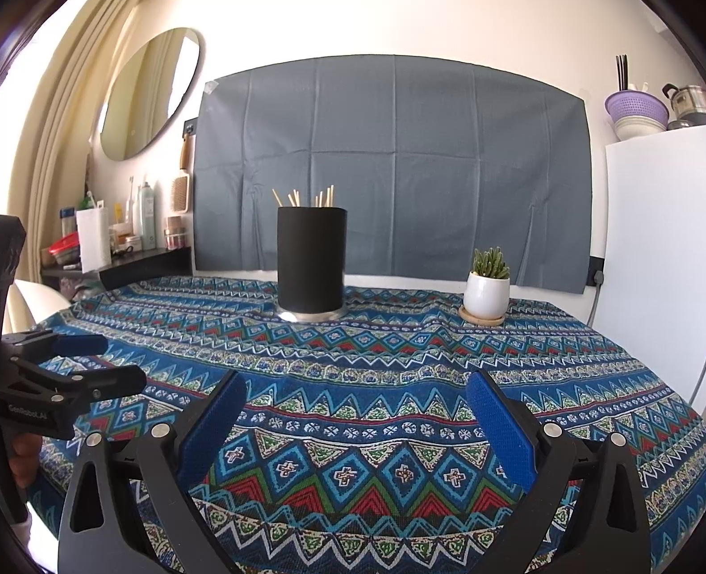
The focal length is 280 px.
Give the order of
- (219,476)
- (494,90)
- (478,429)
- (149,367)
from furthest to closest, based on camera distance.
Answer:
(494,90) > (149,367) > (478,429) > (219,476)

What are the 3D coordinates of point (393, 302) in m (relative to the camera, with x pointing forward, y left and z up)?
(0.504, -0.074, -0.028)

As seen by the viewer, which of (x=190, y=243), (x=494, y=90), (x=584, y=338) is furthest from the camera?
(x=190, y=243)

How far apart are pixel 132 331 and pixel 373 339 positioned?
1.132 ft

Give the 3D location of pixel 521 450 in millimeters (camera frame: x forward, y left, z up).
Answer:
(60, -50, -48)

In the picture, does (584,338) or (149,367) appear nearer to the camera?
(149,367)

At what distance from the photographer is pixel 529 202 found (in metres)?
0.577

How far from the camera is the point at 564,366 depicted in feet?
0.848

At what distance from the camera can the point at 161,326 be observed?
330 mm

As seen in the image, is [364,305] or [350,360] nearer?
[350,360]

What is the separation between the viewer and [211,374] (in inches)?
9.36

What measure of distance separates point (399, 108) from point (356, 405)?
25.91 inches

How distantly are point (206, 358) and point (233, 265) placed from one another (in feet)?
1.693

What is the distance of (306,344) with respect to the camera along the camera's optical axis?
317 mm

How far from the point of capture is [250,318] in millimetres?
383

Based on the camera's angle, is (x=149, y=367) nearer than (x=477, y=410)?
No

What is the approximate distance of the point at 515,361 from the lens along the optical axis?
0.281m

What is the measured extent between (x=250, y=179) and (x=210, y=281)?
0.292 m

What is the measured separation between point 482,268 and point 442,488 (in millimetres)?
358

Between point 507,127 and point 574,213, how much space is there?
29.9cm

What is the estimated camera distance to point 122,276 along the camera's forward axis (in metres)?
0.471

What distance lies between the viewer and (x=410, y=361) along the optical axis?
28.9cm

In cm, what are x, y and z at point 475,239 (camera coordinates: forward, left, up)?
(62.2, -30.0, 11.9)
